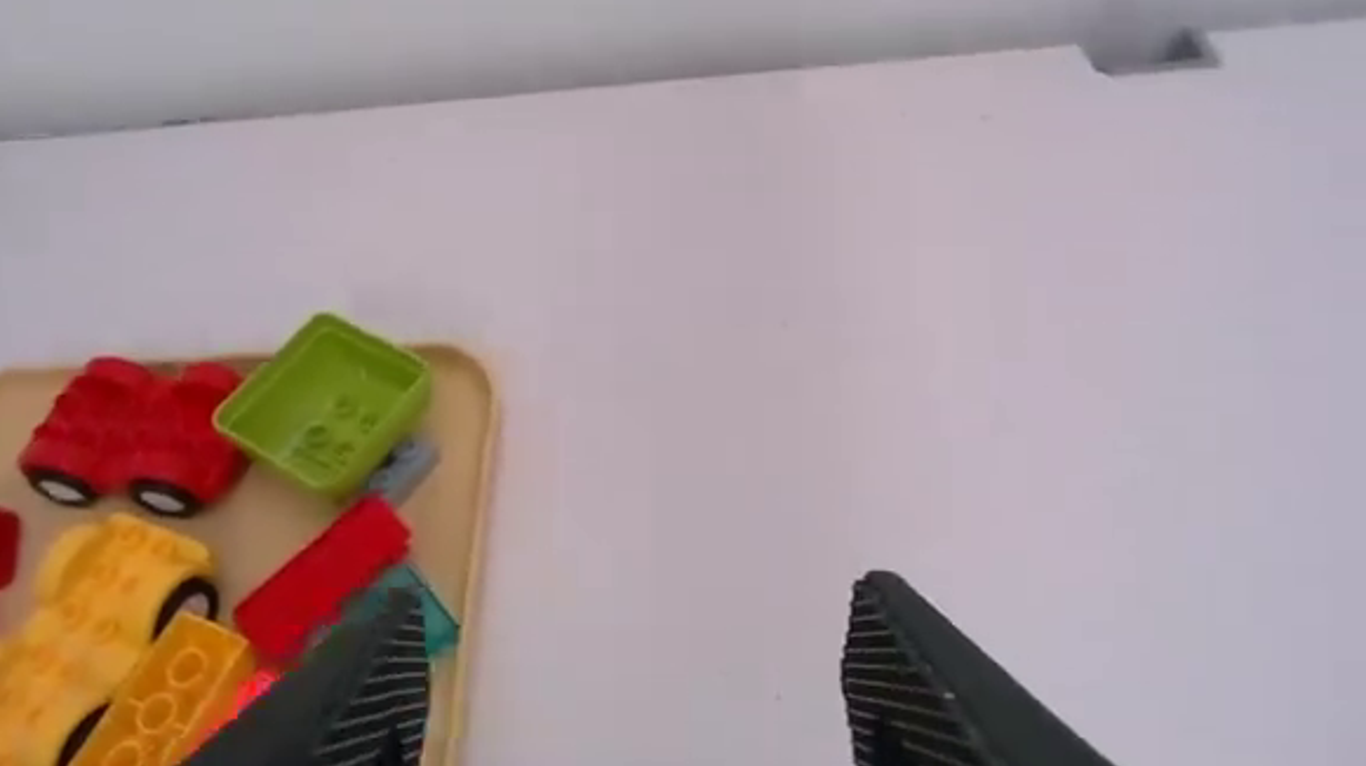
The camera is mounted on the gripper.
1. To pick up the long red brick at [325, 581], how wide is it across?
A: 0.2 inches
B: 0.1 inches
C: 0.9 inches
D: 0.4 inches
C
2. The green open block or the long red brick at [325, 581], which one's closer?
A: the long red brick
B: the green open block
A
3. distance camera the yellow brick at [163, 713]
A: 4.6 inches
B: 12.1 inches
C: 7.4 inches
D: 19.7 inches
B
